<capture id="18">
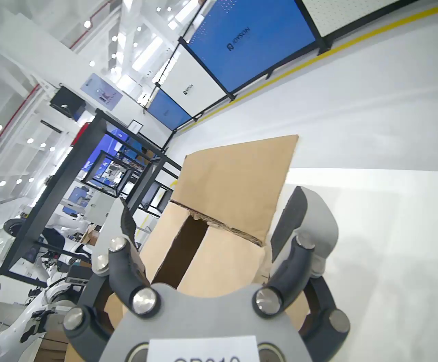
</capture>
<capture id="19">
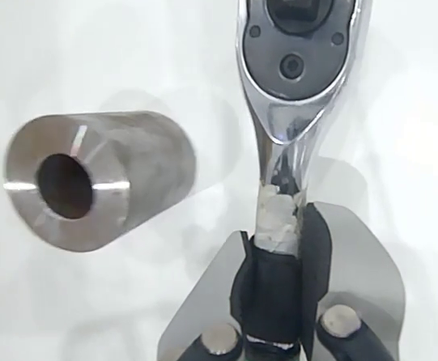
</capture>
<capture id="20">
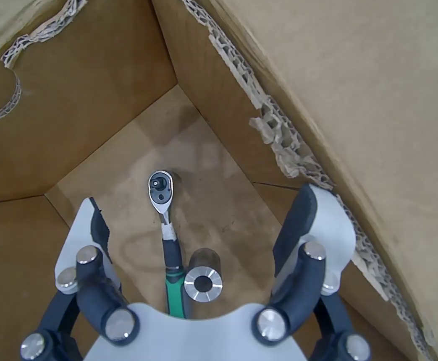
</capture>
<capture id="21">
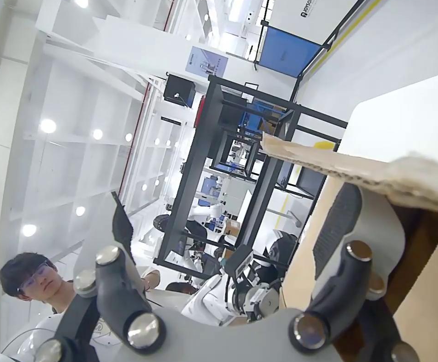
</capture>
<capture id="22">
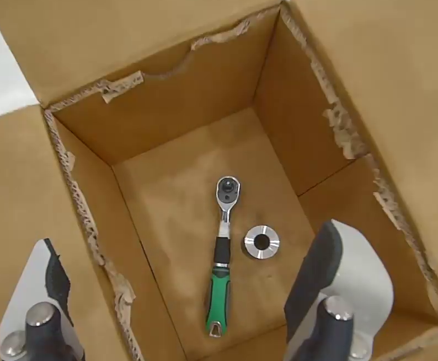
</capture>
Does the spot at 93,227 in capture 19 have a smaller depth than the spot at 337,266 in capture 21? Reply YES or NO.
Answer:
NO
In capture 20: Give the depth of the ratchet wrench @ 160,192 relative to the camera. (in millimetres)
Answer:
215
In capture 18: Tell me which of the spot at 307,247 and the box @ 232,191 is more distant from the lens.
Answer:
box @ 232,191
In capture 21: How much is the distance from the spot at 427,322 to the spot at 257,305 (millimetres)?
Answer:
320
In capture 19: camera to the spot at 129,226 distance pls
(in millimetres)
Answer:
118
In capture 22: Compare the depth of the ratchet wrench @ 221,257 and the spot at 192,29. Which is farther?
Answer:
ratchet wrench @ 221,257
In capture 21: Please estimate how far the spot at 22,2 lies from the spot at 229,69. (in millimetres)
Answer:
3031
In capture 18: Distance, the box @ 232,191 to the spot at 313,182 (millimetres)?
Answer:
201
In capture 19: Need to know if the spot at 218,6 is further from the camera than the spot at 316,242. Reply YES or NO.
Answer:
YES
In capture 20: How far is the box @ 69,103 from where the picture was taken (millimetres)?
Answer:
134
